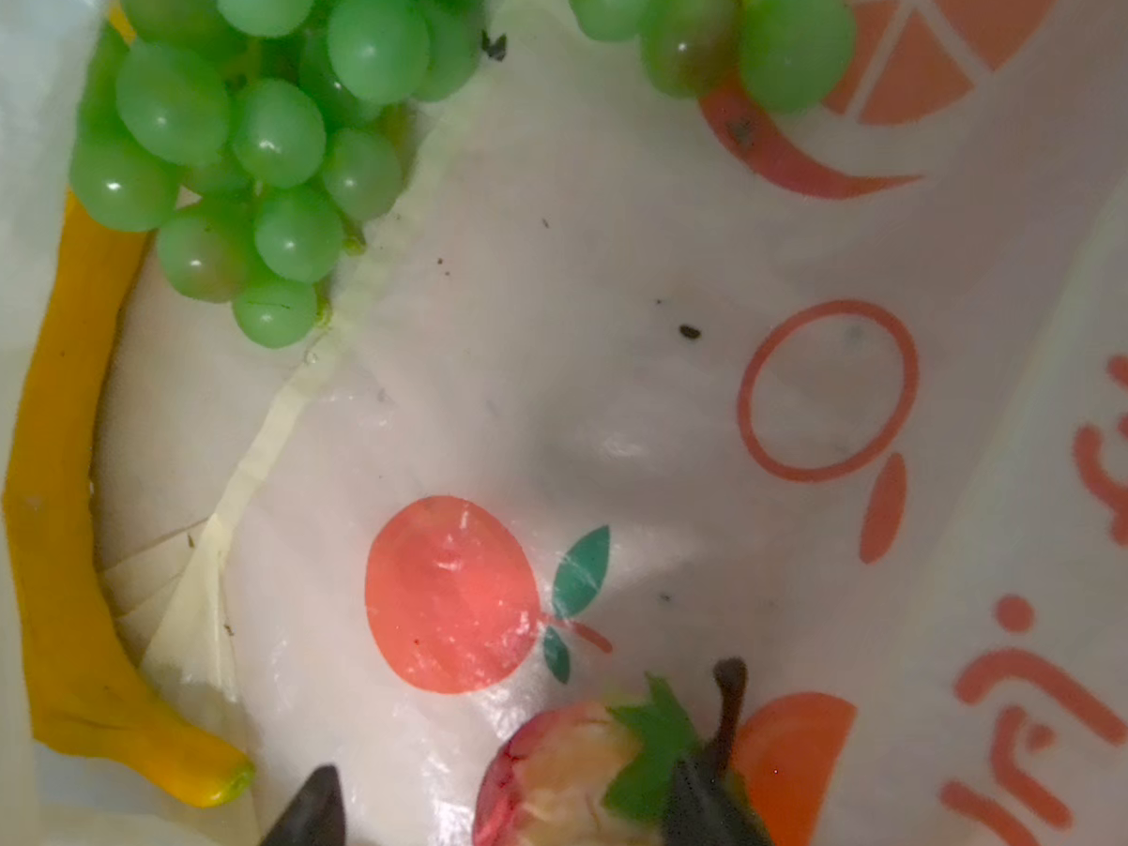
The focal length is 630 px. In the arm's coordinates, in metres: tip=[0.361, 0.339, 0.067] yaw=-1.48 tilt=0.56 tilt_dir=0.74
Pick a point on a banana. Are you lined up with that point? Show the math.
Banana: pixel (99, 710)
Where the gripper would land: (541, 710)
Gap right in the image ≈ -0.123 m
Gap up in the image ≈ -0.023 m
Image right, in the arm's axes = (cos(yaw), sin(yaw)) = (cos(-1.48), sin(-1.48)) = (0.091, -0.996)
Image up, in the arm's axes = (-sin(yaw), cos(yaw)) = (0.996, 0.091)
Move = gap right * image right + gap up * image up = -0.123 * (0.091, -0.996) + (-0.023) * (0.996, 0.091) = (-0.034, 0.120) m
New position = tip + move = (0.361, 0.339) + (-0.034, 0.120) = (0.327, 0.459) m
Length of the move = sqrt((-0.034)^2 + 0.120^2) = 0.125 m
Lined up (within 0.02 m)? 0.125 >= 0.02, so no
